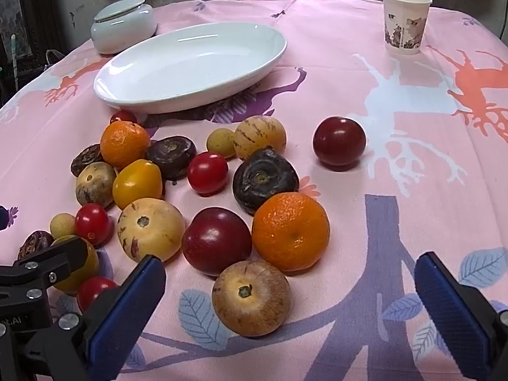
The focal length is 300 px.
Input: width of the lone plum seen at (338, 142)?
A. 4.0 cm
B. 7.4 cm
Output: A.
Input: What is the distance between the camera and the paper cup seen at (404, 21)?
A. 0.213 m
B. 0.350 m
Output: B.
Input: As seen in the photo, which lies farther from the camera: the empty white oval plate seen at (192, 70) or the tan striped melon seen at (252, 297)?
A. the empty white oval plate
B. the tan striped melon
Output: A.
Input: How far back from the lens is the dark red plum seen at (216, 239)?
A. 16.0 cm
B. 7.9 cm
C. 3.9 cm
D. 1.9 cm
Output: A.
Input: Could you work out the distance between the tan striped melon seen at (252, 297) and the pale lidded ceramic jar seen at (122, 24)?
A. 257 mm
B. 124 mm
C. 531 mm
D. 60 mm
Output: C.
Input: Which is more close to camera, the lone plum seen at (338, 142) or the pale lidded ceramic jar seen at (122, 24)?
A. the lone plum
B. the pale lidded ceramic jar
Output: A.
